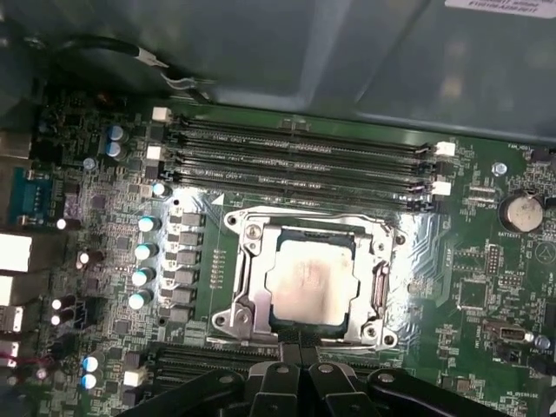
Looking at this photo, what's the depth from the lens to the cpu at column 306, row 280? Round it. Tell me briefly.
Looks like 0.19 m.
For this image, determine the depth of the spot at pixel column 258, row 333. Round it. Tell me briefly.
Close to 0.19 m.
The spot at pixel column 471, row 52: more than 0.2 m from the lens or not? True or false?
False.
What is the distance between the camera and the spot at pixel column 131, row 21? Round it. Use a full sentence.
The camera is 0.13 m from the spot at pixel column 131, row 21.
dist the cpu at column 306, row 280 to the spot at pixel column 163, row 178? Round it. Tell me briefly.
Around 0.09 m, point to point.
